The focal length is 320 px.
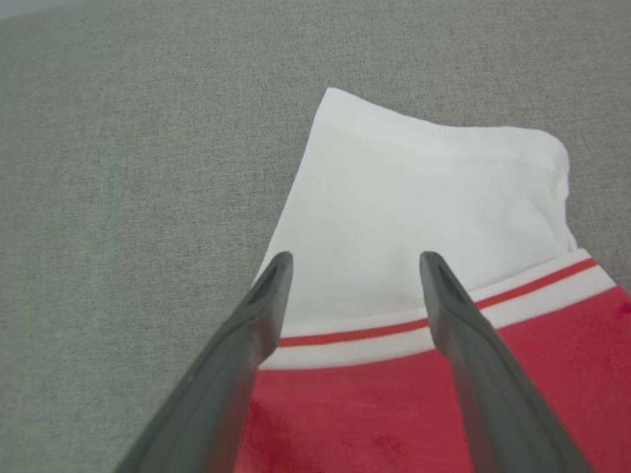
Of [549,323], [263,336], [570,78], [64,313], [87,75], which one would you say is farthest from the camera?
[87,75]

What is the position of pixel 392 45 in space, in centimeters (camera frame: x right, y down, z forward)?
(3.8, -9.6, 15.3)

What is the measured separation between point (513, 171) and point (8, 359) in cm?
23.9

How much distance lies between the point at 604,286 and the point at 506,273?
37mm

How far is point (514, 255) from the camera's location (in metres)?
0.12

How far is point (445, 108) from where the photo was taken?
138mm

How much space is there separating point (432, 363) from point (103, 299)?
142 mm

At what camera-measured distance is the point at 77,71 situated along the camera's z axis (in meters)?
0.19

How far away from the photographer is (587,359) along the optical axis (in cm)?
10.7

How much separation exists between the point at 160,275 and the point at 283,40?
13.1cm

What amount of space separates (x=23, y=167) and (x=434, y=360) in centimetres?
22.3

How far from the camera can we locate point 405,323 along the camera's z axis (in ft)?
0.40

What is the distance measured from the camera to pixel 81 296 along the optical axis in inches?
6.02

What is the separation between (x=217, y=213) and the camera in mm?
147

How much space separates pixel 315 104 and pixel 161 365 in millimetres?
132

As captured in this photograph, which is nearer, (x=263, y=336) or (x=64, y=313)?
(x=263, y=336)

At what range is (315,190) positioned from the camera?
0.14 meters

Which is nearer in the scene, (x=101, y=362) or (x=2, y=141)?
(x=101, y=362)

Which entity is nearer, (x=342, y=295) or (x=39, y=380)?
(x=342, y=295)

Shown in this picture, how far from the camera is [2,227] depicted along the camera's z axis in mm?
171

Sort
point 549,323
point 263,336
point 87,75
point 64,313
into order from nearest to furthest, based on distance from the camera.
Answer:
1. point 263,336
2. point 549,323
3. point 64,313
4. point 87,75

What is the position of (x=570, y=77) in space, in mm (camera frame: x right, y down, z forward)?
(119, -75, 132)

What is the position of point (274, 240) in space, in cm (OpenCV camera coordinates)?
(-1.7, 0.1, 13.9)
